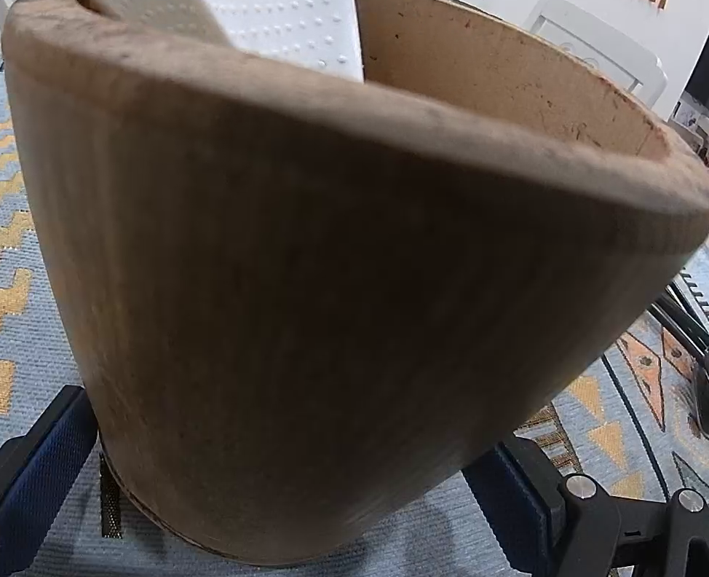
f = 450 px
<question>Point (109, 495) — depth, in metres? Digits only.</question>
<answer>0.102</answer>
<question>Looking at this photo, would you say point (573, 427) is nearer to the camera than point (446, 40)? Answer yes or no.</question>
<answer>no</answer>
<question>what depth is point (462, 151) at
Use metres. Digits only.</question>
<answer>0.030</answer>
